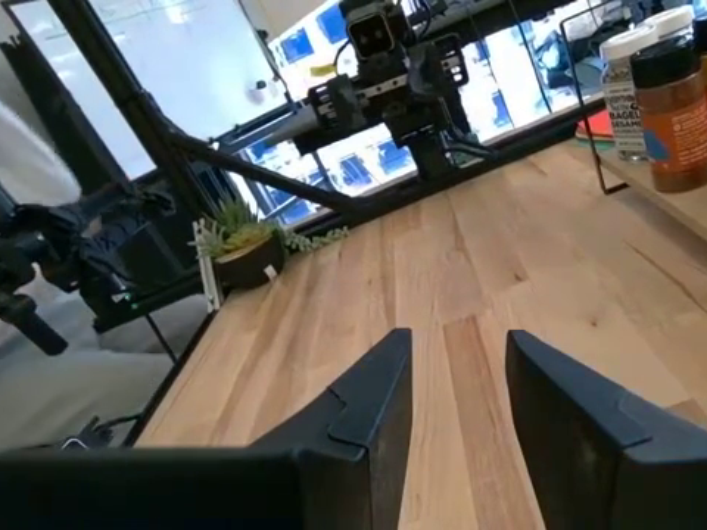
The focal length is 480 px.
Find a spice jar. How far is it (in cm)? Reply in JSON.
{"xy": [665, 64], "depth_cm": 32.0}
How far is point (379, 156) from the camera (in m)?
0.812
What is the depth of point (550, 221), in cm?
50.6
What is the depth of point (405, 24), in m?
0.543
